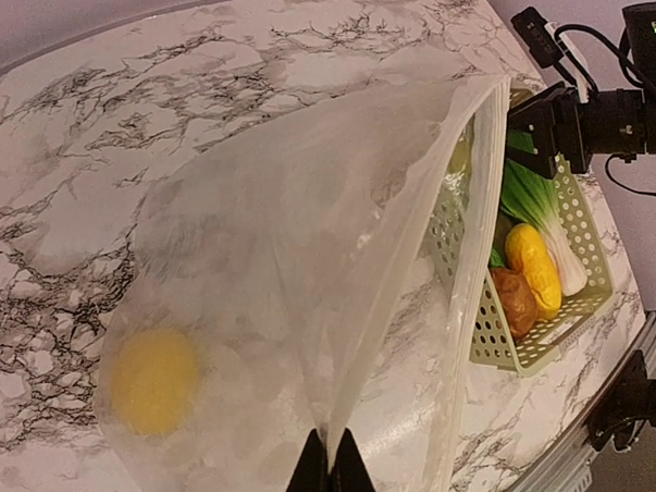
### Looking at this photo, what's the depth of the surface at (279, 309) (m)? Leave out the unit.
0.306

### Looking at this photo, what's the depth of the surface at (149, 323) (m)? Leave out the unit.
0.285

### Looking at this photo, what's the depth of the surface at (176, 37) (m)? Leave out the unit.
0.357

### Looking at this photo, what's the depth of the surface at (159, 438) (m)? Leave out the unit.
0.263

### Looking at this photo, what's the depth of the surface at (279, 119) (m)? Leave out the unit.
0.366

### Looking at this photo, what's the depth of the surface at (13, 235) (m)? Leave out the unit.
0.261

